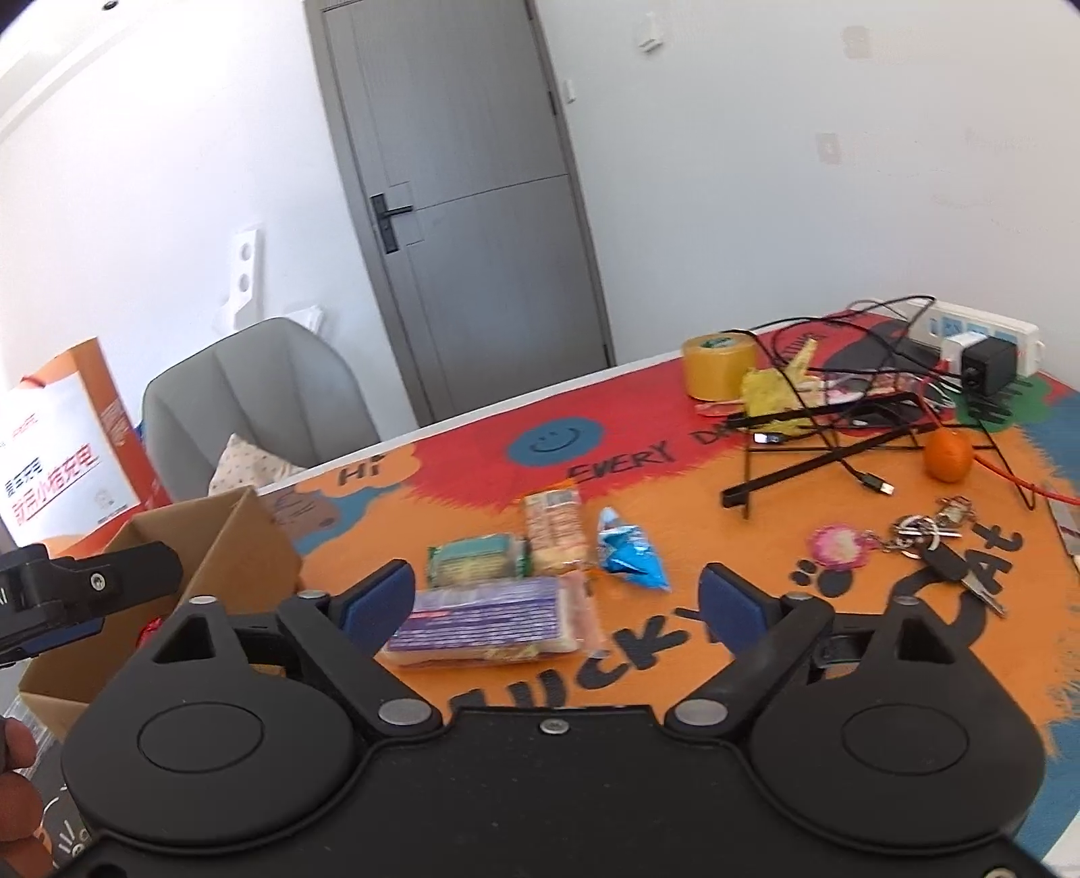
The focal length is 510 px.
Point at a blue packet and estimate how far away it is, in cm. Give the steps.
Location: (624, 550)
Opposite edges: (598, 532), (667, 580)
Size in the image = sqrt((667 - 598)**2 + (580 - 532)**2) = 84 px
Physical size ~ 5.1 cm
Depth = focal length * physical size / size in the image = 510 * 5.1 / 84 = 31.0 cm
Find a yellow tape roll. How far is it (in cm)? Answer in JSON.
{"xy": [717, 360], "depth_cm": 46.2}
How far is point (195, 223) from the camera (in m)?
1.42
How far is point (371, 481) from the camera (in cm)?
50.0
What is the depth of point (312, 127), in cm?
143.0
